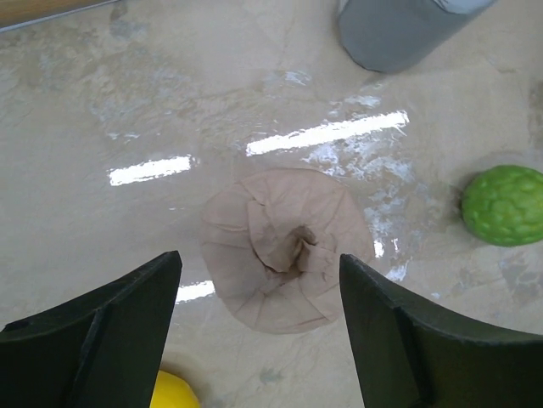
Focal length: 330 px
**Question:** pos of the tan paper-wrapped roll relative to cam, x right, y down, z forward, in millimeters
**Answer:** [1, 14, 199]

